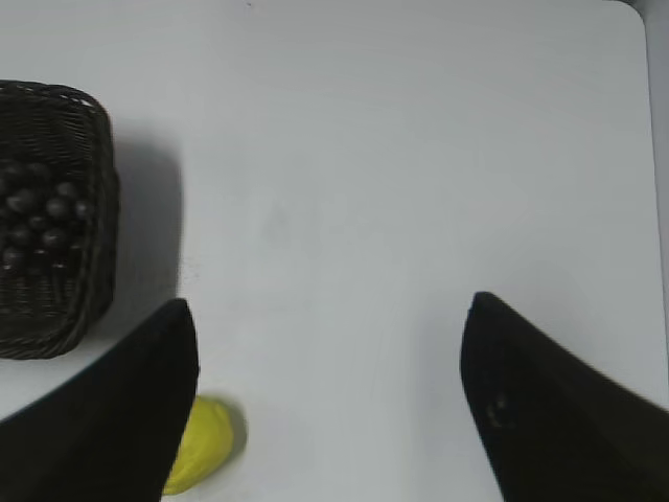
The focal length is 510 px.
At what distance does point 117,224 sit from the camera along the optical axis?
44.2cm

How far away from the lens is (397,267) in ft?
1.475

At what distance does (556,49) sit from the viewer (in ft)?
1.570

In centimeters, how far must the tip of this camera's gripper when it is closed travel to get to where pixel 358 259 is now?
33.0

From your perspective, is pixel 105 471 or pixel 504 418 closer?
pixel 105 471

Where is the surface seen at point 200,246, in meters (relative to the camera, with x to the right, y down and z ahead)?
(-0.121, 0.013, 0.454)

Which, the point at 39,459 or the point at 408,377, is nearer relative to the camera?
the point at 39,459

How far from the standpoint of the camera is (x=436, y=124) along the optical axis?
18.43 inches

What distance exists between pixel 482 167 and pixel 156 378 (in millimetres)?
409

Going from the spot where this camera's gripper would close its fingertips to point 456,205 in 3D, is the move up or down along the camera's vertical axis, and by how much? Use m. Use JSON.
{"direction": "up", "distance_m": 0.049}

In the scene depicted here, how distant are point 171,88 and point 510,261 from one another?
34.4 cm

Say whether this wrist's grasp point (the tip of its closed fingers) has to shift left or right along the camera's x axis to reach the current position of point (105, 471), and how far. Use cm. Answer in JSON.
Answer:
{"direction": "left", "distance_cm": 3.3}

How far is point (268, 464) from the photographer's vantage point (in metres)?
0.427

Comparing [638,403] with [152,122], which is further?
[152,122]

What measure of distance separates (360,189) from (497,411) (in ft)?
1.200

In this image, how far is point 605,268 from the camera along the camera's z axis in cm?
44.8

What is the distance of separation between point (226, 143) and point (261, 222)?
8.0cm

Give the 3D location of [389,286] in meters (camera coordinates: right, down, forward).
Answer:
(0.046, 0.047, 0.447)

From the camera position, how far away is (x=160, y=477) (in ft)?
0.328

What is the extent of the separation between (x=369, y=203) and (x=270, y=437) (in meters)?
0.216

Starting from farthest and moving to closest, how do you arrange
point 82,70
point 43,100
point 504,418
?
point 82,70 > point 43,100 > point 504,418

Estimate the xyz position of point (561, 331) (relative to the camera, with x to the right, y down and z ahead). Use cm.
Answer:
(19.2, 8.4, 44.0)

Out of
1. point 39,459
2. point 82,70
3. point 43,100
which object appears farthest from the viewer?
point 82,70

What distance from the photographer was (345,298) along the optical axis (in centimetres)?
44.6

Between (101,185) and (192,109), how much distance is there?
0.421 ft

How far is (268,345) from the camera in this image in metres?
0.441

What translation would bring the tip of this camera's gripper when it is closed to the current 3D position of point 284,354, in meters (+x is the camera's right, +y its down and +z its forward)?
(-0.043, 0.079, 0.319)
